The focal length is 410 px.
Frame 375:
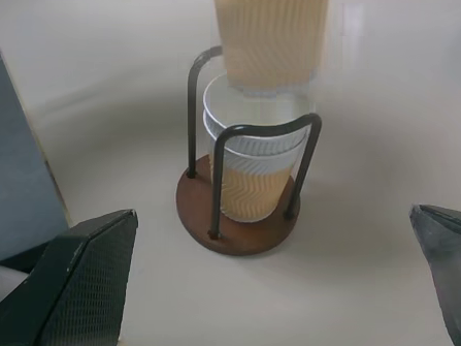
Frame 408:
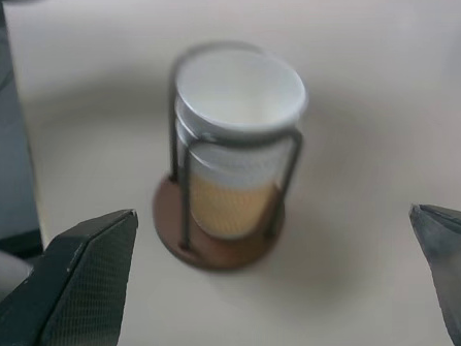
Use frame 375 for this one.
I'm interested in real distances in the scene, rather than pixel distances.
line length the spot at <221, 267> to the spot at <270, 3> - 191 mm
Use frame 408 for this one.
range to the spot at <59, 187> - 327 mm
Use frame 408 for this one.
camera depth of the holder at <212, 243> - 291 mm
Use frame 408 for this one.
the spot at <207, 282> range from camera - 285 mm
